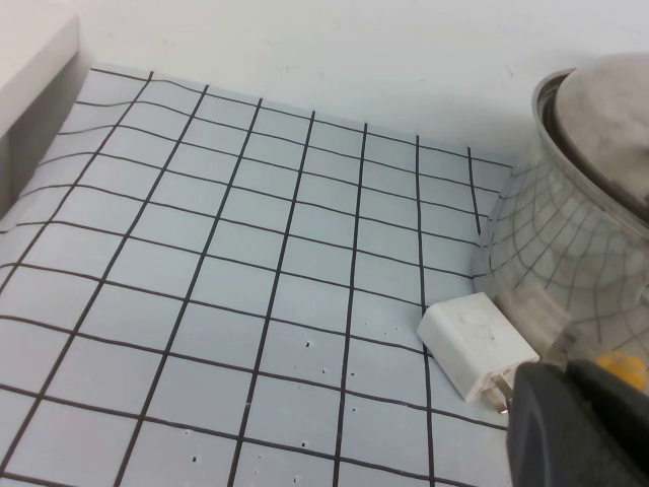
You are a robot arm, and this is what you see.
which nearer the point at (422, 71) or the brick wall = no brick wall in this image
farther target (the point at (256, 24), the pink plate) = no pink plate visible
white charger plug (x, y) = (476, 346)
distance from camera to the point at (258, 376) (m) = 0.331
